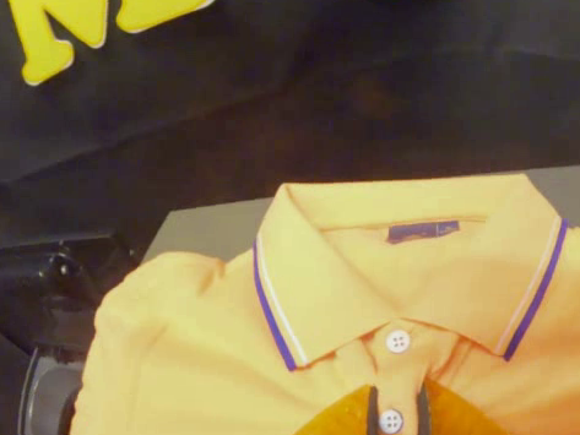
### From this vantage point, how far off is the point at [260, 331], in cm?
17.1

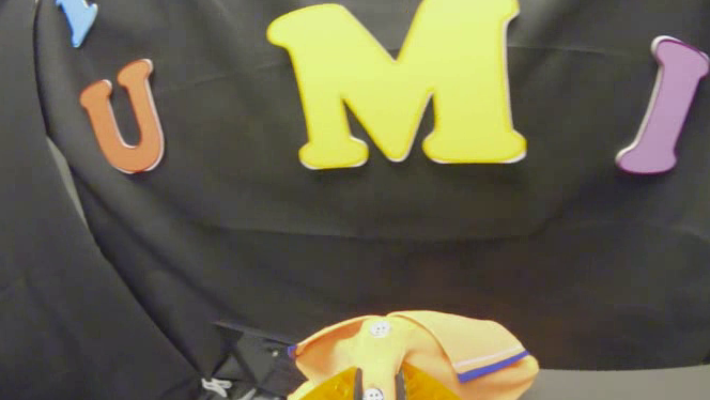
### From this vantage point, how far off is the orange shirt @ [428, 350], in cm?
13.2

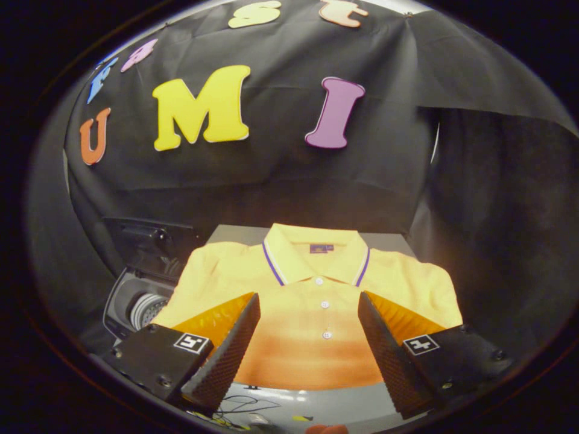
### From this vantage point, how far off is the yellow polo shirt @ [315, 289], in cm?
21.6

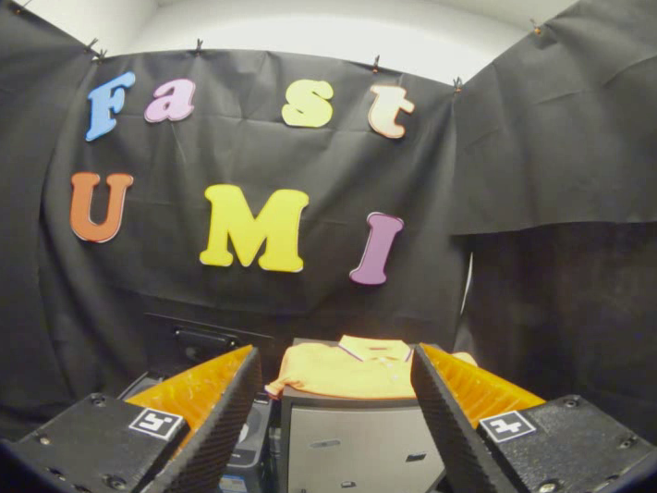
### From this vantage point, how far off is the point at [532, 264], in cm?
68.5

